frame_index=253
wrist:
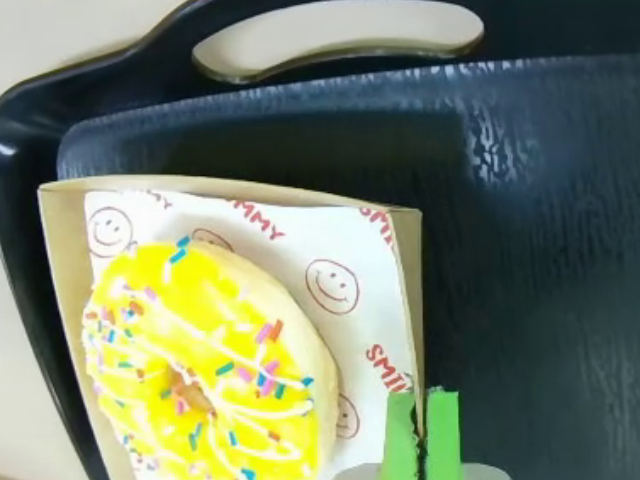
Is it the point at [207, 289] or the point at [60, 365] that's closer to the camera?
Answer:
the point at [207, 289]
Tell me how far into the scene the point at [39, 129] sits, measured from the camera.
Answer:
about 22cm
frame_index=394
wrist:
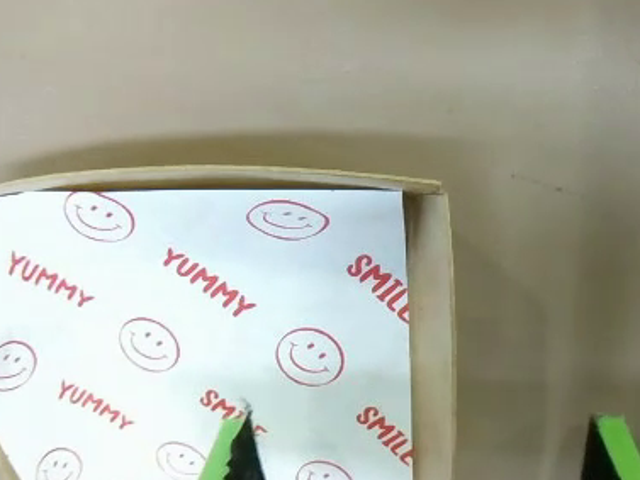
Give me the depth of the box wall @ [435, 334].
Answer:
about 15cm
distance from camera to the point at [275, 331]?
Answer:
about 16cm
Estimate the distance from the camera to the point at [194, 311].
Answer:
about 16cm
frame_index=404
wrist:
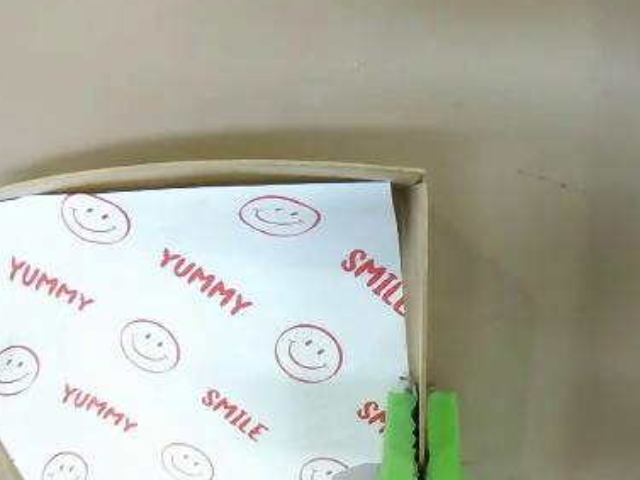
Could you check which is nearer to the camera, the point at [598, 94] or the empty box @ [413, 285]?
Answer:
the point at [598, 94]
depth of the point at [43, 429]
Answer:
about 17cm
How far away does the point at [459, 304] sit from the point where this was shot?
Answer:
about 15cm
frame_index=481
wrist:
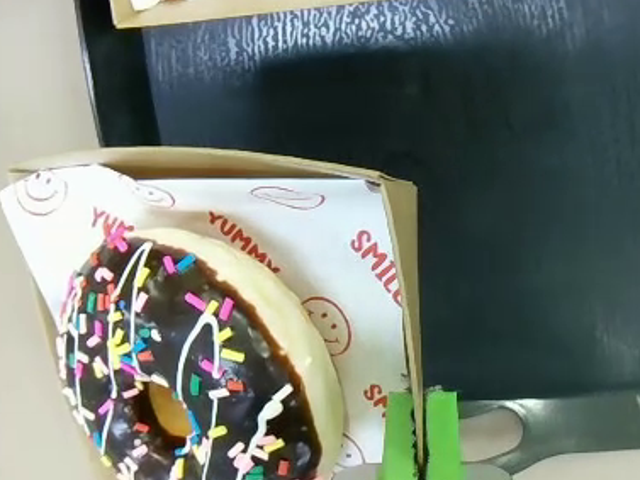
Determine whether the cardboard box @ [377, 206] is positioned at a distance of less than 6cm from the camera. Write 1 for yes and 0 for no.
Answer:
0
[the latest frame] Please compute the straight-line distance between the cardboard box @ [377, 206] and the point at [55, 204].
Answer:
about 9cm
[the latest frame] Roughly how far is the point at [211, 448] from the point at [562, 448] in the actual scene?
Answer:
about 21cm
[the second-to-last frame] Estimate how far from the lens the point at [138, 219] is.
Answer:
about 14cm
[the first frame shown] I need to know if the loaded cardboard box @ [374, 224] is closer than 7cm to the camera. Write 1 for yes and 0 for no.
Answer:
0
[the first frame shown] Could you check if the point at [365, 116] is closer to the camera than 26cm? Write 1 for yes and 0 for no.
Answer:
1
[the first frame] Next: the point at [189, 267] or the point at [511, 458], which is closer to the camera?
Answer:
the point at [189, 267]
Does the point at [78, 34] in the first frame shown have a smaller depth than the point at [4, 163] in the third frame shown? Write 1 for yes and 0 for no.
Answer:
0
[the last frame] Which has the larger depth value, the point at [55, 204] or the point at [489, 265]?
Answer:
the point at [489, 265]
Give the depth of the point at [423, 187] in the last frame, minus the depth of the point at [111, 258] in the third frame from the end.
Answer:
13cm
